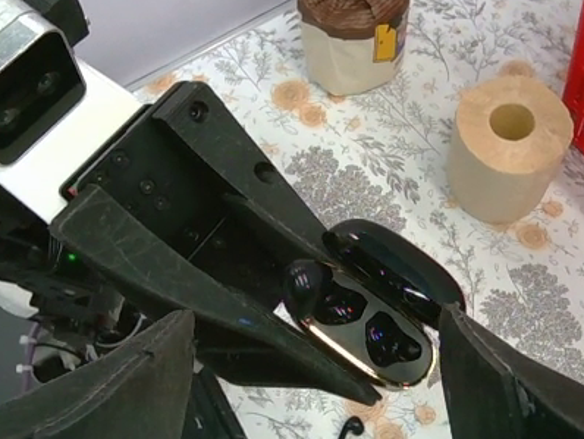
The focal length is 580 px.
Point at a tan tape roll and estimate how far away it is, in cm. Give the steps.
Pixel: (512, 138)
Edges: (495, 224), (524, 77)
Size in pixels = √((524 - 495)² + (224 - 77)²) = 150 px
Physical size ≈ 14.6 cm
Distance from the camera = focal length × physical size / size in pixels = 580 × 14.6 / 150 = 56.5 cm
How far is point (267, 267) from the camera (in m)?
0.254
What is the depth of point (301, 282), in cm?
18.6
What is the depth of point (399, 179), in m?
0.633
